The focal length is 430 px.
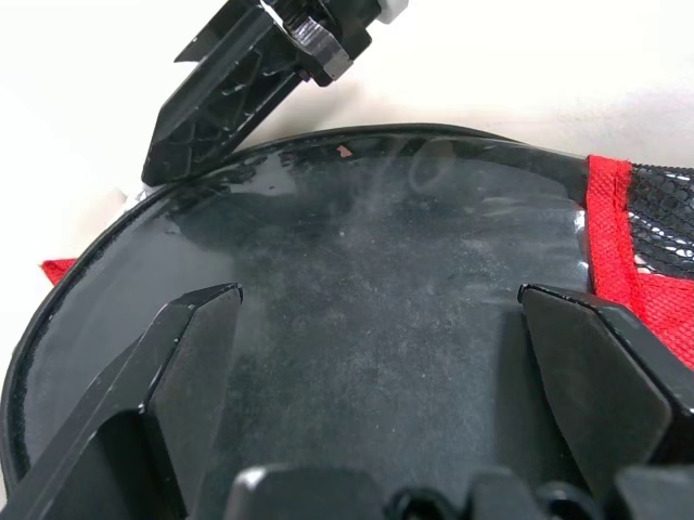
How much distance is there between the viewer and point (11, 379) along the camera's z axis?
11.4 centimetres

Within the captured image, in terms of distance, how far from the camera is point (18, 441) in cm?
10.1

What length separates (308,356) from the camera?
10.8cm

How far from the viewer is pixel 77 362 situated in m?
0.12

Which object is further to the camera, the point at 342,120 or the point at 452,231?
the point at 342,120

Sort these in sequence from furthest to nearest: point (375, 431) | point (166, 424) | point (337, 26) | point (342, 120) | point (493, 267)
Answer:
point (342, 120)
point (337, 26)
point (493, 267)
point (375, 431)
point (166, 424)

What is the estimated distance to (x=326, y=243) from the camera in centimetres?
13.3

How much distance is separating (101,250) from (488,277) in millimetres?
130

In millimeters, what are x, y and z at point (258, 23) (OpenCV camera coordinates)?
(-27, -74, 130)

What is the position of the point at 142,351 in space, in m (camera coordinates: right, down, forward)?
(-0.032, 0.014, 0.067)

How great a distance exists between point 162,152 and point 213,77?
0.106 ft

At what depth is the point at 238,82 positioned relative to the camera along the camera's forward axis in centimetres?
14.2

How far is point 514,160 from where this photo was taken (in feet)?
0.44

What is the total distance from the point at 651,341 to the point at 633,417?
0.01m

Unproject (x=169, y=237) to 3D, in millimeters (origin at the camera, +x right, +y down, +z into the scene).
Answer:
(-62, -9, 149)

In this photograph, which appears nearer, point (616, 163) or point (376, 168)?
point (616, 163)

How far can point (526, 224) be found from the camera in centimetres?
12.0

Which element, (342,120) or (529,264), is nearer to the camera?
(529,264)

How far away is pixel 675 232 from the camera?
109 millimetres

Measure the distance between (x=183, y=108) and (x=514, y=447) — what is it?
0.14m

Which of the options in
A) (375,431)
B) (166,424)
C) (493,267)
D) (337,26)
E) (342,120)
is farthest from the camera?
(342,120)

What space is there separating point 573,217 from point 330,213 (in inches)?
2.82

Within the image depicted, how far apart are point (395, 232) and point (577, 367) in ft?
0.21
